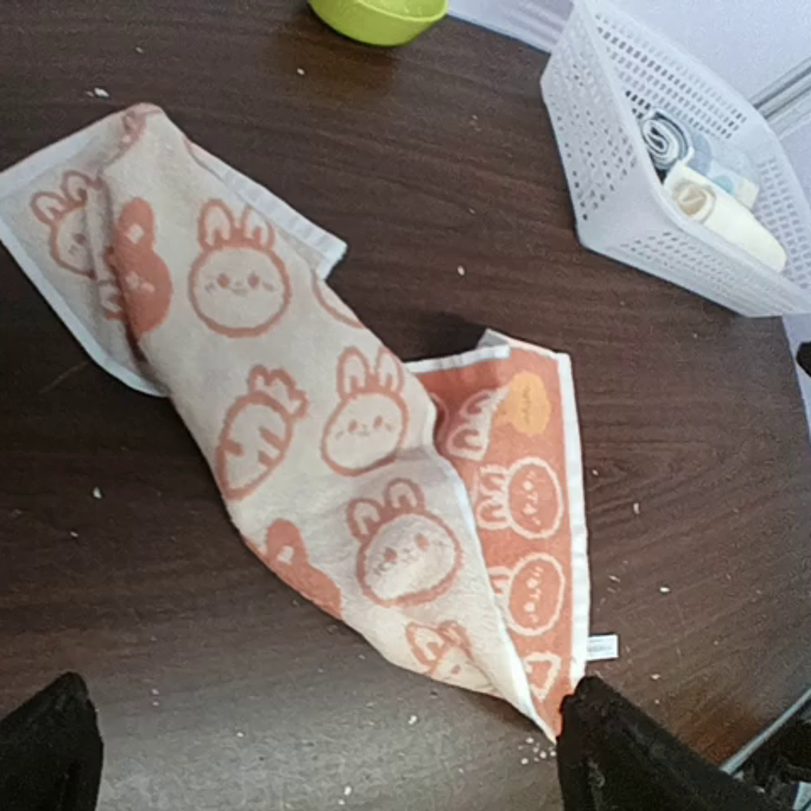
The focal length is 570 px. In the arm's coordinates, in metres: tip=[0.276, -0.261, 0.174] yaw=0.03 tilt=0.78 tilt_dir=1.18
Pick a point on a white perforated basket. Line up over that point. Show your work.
White perforated basket: pixel (610, 71)
Where the gripper would land: (192, 632)
Error right in the picture ≈ 0.235 m
Error up in the picture ≈ 0.350 m
Picture right, in the arm's axes = (cos(yaw), sin(yaw)) = (cos(0.03), sin(0.03)) = (1.000, 0.030)
Picture up, in the arm's axes = (-sin(yaw), cos(yaw)) = (-0.030, 1.000)
Move = error right × picture right + error up × picture up = 0.235 × (1.000, 0.030) + 0.350 × (-0.030, 1.000) = (0.224, 0.357) m
New position = tip + move = (0.276, -0.261) + (0.224, 0.357) = (0.500, 0.096) m
Length of the move = √(0.224² + 0.357²) = 0.421 m
Lined up to begin with (within 0.02 m)? 0.421 ≥ 0.02, so no
